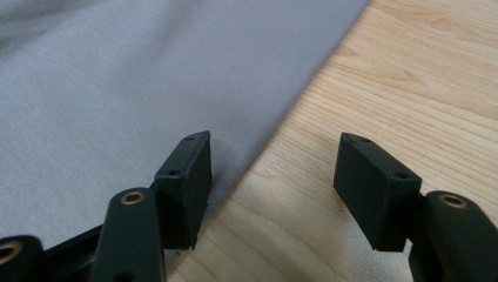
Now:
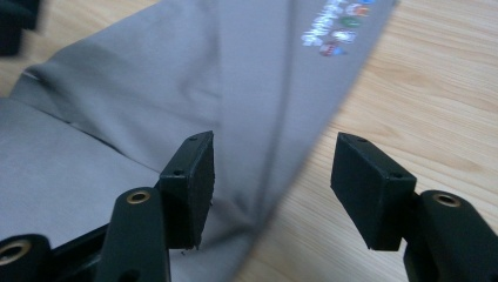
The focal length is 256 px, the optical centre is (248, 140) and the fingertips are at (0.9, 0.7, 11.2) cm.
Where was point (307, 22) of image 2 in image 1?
out of view
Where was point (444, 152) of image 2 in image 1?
[475, 100]
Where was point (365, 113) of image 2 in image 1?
[381, 56]
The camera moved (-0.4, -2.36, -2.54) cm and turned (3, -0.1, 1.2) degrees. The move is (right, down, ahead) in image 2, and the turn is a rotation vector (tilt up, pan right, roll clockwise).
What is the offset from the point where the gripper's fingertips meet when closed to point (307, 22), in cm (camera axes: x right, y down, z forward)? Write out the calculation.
Same point in image 1: out of view, so can't triangulate
Depth ~ 23.5 cm
Right of the camera = (x - centre x) * depth / focal length = (307 - 248) * 23.5 / 256 = 5.4 cm
Down from the camera = (y - centre y) * depth / focal length = (22 - 140) * 23.5 / 256 = -10.8 cm
From the fingertips = (right, down, depth) - fingertips = (5.4, -10.8, 23.5) - (0.9, 0.7, 11.2) = (4.5, -11.5, 12.3) cm
Is that point where the fingertips would close? no
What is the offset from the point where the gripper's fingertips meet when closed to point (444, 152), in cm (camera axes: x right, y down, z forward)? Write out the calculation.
Same point in image 1: (475, 100)
Lens distortion: small
Corrected for the turn = (475, 100) rotated by (-3, 0.1, -1.2) degrees = (473, 109)
Shift in y = 109 - 152 = -43 px
Pixels from centre = 109 - 140 = -31 px
Depth = (focal length * move down - pixels from centre * move ahead) / shift = (256 * (-2.36) - (-31) * (-2.54)) / (-43) = (-604.16 - 78.74) / (-43) = -682.9 / (-43) = 15.9 cm
Right of the camera = (x - centre x) * depth / focal length = (444 - 248) * 15.9 / 256 = 12.2 cm
Down from the camera = (y - centre y) * depth / focal length = (152 - 140) * 15.9 / 256 = 0.7 cm
From the fingertips = (right, down, depth) - fingertips = (12.2, 0.7, 15.9) - (0.9, 0.7, 11.2) = (11.3, 0.0, 4.7) cm
Is that point where the fingertips would close? no
